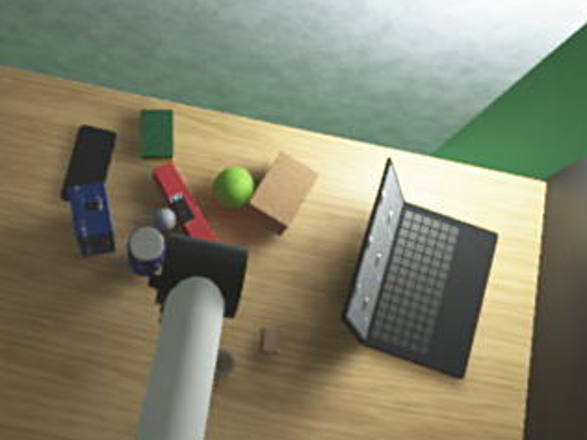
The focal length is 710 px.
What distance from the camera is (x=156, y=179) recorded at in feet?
4.437

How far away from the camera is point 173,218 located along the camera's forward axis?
1332 millimetres

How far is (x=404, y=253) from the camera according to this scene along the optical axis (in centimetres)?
143.7

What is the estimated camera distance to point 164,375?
0.786m

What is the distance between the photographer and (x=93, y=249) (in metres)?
1.269

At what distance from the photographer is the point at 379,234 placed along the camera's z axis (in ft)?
4.348

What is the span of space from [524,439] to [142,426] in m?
0.897

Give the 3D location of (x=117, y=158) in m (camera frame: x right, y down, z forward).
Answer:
(-0.342, -0.121, 1.375)

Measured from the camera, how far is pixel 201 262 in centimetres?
88.9

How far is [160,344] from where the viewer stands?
0.826m

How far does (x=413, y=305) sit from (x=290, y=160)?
36.5 cm

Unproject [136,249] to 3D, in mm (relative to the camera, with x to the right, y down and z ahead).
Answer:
(-265, 50, 1189)

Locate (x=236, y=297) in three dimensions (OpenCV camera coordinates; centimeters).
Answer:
(-7.1, 9.8, 89.6)

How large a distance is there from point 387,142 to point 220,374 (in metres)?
1.208

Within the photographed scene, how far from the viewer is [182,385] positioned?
2.552 ft
